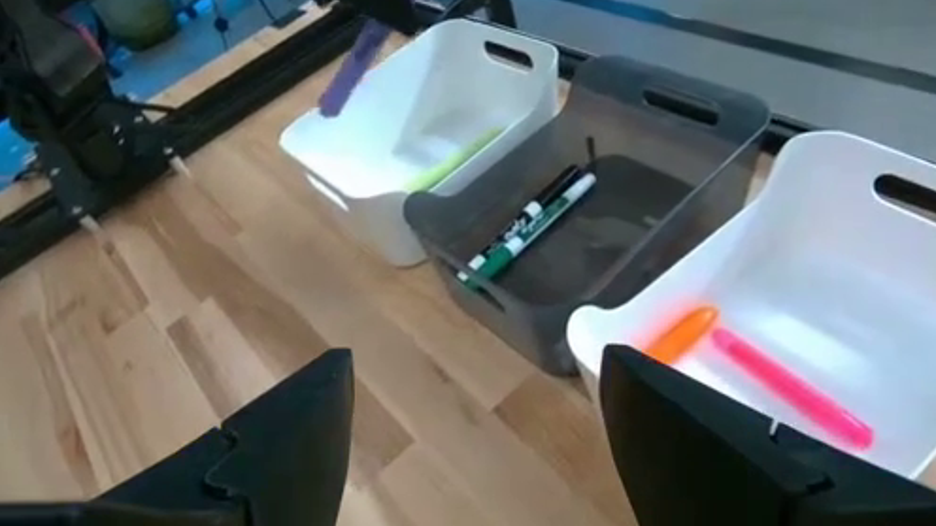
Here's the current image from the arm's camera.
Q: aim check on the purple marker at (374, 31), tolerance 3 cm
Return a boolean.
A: false
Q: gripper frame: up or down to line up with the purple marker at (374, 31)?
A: up
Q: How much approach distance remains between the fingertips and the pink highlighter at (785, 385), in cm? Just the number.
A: 17.6
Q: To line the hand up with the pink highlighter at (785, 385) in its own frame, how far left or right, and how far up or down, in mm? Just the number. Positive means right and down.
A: [+175, +112]
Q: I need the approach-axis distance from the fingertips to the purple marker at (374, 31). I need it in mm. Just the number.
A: 361
